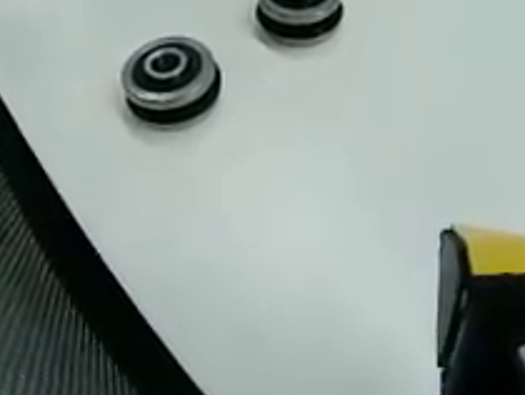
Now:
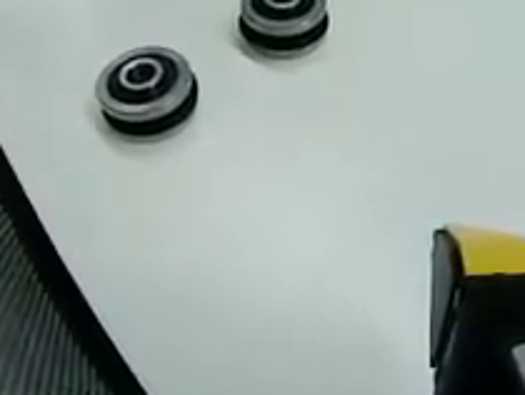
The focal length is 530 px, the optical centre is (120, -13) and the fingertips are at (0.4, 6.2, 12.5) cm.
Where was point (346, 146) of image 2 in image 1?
[363, 130]
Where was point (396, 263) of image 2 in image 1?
[403, 259]
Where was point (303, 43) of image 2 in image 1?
[319, 32]
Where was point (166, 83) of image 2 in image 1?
[190, 72]
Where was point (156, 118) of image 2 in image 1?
[181, 106]
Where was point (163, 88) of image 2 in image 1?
[188, 77]
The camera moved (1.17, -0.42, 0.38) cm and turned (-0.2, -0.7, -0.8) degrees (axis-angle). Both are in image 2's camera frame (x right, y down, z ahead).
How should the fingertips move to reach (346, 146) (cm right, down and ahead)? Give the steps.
In image 1: (363, 130)
Lens distortion: too large to triangulate
Depth ≈ 18.7 cm
Right of the camera ≈ 8.8 cm
Down from the camera ≈ 6.2 cm
Offset = (right, down, depth) - fingertips = (8.8, 6.2, 18.7) - (0.4, 6.2, 12.5) = (8.4, 0.0, 6.2) cm
Is that point where the fingertips would close? no
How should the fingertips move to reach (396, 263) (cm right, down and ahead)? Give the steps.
In image 1: (403, 259)
Lens distortion: too large to triangulate
Depth ≈ 14.1 cm
Right of the camera ≈ 9.1 cm
Down from the camera ≈ 9.2 cm
Offset = (right, down, depth) - fingertips = (9.1, 9.2, 14.1) - (0.4, 6.2, 12.5) = (8.7, 3.0, 1.6) cm
Is that point where the fingertips would close? no
